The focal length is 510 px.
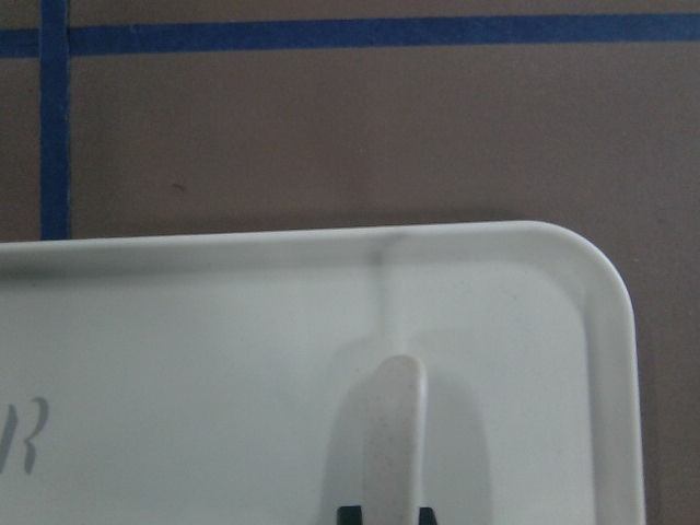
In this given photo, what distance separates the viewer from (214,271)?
169mm

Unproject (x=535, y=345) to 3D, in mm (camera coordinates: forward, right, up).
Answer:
(171, 62, -27)

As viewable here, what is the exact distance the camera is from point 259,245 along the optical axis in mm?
169

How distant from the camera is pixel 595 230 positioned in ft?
0.577

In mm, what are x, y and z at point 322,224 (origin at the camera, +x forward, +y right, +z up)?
(173, -10, 14)

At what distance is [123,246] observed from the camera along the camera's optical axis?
0.166 metres

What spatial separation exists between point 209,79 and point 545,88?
0.117 m

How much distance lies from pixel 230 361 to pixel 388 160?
8.6cm

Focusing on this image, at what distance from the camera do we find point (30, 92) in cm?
17.3

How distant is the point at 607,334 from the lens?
0.171m

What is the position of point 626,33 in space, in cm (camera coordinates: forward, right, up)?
(17.9, 9.8, 8.2)

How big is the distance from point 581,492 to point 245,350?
0.121 m

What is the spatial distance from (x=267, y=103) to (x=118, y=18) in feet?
0.194

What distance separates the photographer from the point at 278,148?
17.4 cm

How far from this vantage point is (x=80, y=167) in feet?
0.565

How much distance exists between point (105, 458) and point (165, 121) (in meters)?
0.113

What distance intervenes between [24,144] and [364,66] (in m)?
0.119

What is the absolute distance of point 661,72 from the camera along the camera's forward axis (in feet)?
0.586
